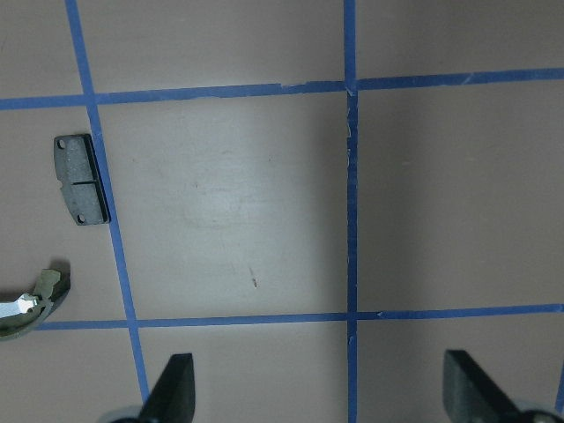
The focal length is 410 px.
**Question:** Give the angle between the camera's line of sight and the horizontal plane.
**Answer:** 72°

